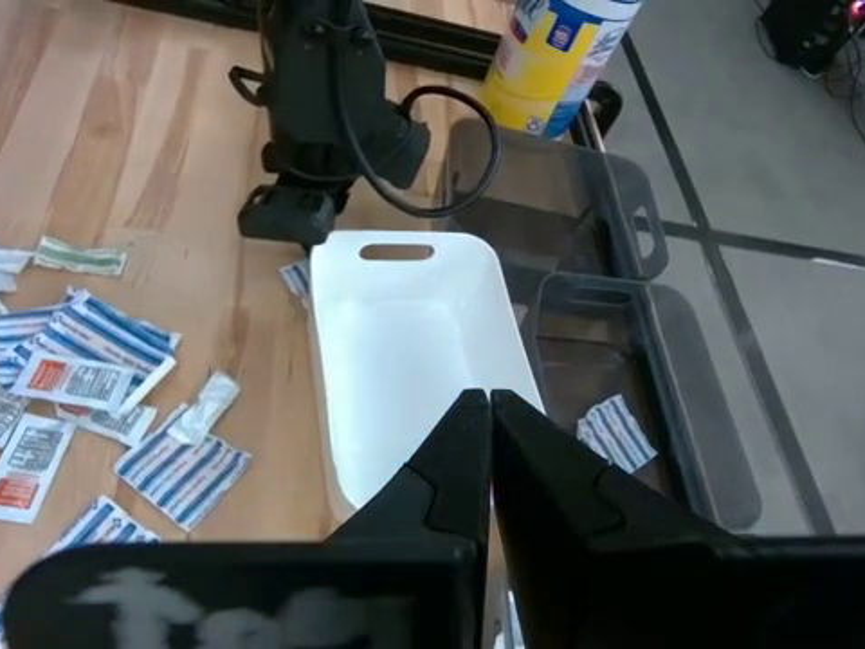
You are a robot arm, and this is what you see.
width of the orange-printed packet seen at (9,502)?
Close to 3.2cm.
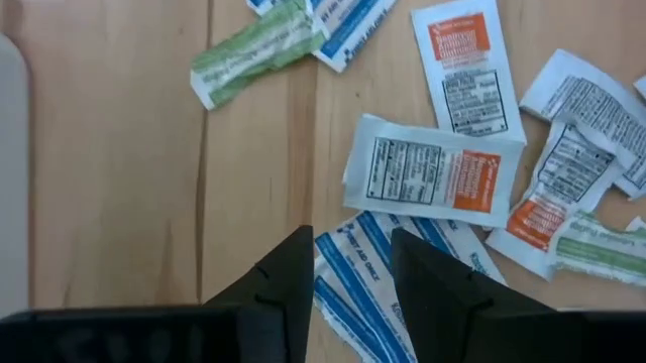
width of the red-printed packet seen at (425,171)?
Close to 3.4cm.
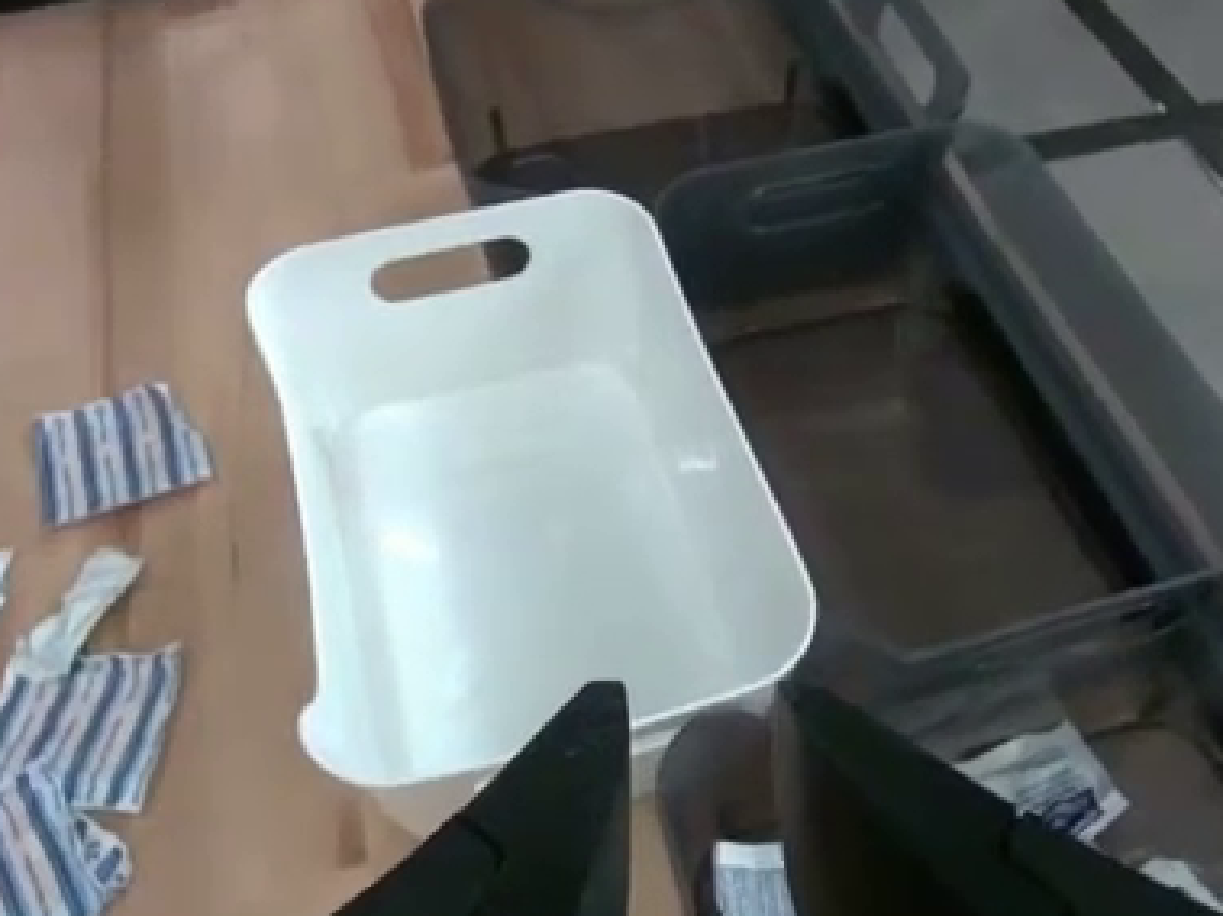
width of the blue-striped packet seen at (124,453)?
Close to 6.2cm.
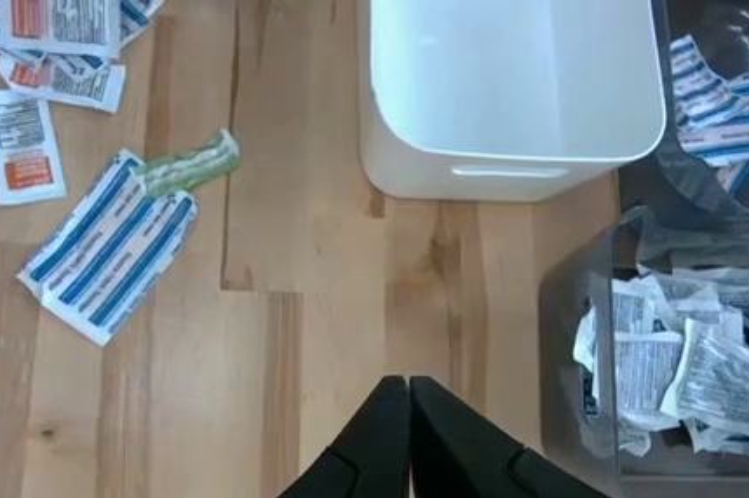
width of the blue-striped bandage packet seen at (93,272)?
Close to 7.5cm.
